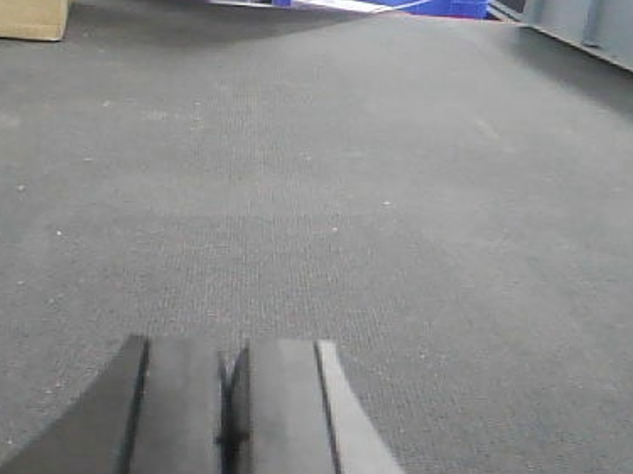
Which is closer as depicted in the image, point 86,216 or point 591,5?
point 86,216

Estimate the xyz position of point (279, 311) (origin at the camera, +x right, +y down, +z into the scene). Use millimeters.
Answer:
(-19, 38, 427)

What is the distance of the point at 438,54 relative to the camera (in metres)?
1.02

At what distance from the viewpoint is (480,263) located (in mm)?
514

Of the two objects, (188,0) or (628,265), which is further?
(188,0)

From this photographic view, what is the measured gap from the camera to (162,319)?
1.319 feet

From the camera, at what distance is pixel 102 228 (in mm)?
487

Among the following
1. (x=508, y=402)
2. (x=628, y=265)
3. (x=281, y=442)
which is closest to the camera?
(x=281, y=442)

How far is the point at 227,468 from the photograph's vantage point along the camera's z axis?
0.281 ft

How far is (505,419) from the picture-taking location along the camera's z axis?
0.37 meters

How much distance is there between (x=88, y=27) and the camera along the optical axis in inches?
38.24

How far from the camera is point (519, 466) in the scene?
34.5cm

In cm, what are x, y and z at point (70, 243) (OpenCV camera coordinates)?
(-14.0, 0.4, 46.5)

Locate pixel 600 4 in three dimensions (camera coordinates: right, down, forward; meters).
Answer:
(0.345, -0.287, 1.083)

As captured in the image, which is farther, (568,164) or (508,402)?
(568,164)

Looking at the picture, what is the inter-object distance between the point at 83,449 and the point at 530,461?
29.3cm

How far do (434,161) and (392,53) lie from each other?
36.8 cm

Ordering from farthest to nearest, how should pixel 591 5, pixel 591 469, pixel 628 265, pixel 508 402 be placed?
1. pixel 591 5
2. pixel 628 265
3. pixel 508 402
4. pixel 591 469

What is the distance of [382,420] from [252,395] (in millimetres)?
267

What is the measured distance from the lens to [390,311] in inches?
17.46

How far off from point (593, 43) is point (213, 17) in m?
0.48

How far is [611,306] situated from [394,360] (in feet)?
0.50

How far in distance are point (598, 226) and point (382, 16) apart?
0.71 metres
